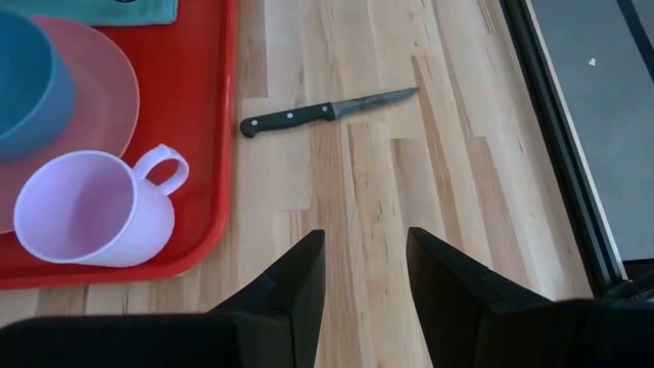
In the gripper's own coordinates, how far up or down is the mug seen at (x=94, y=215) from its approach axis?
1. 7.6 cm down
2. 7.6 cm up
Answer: 1
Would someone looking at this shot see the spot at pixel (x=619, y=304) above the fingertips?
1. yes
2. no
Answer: 2
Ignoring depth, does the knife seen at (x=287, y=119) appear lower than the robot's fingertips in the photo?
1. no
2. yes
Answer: 1
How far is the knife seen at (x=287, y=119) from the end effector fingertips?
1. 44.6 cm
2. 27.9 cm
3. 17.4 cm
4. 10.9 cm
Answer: 2
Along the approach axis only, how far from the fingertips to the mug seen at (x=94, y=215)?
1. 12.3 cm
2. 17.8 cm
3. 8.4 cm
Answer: 2
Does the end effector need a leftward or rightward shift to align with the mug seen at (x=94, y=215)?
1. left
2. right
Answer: 1
